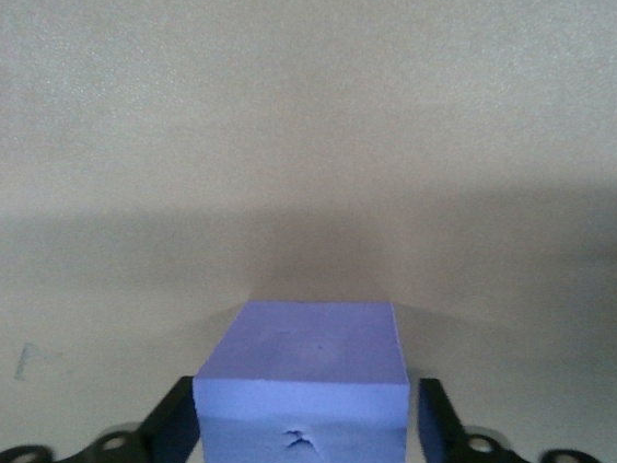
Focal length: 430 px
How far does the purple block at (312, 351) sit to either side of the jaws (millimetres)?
Close to 3 millimetres right.

